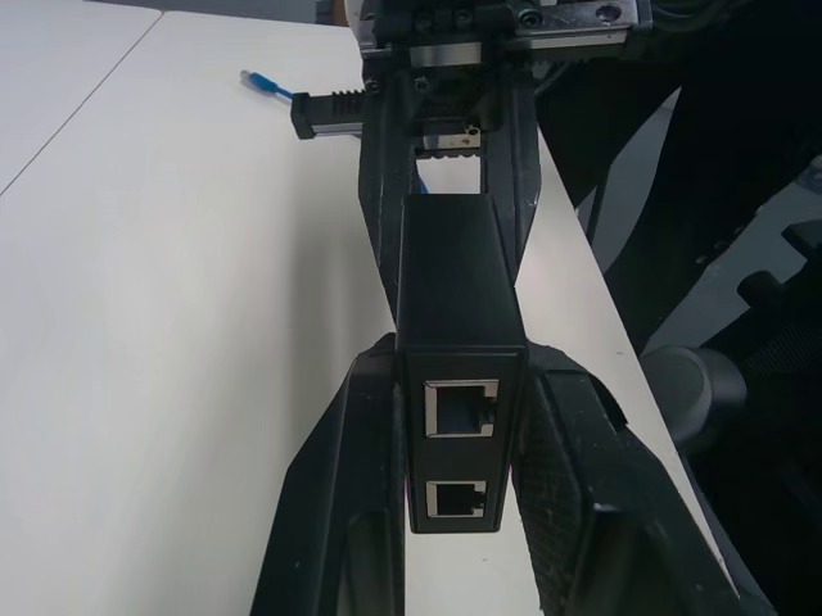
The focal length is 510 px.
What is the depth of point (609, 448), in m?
0.063
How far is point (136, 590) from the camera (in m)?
0.179
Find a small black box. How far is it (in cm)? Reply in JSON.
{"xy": [456, 309], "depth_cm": 8.5}
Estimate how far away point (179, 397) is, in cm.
23.6
